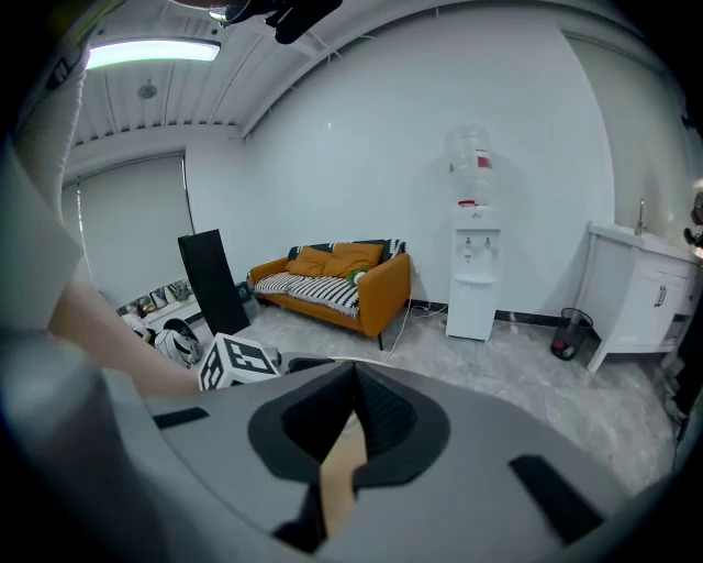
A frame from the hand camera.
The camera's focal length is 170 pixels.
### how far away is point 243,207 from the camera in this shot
239.0cm

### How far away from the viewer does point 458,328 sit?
103.5cm

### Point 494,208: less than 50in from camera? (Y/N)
Y

